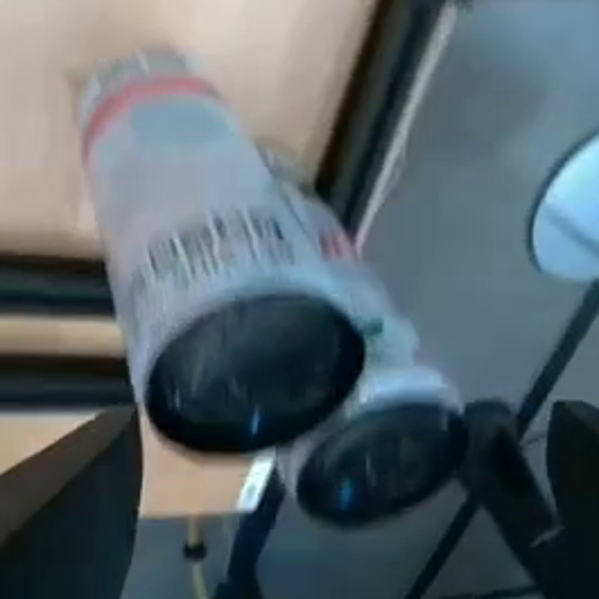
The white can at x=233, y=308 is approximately 5.2 centimeters in width.
